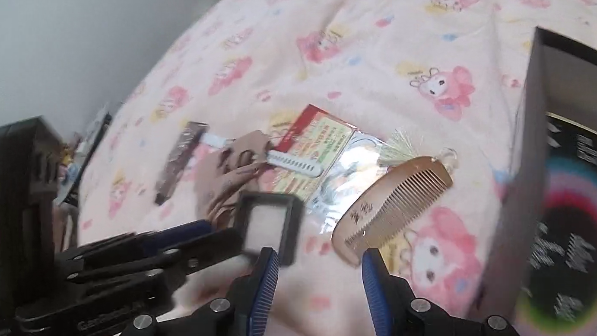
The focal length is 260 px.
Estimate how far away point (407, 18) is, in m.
0.327
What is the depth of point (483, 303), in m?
0.151
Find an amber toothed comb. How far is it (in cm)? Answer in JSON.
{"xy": [391, 209], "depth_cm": 21.8}
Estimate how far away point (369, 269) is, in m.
0.101
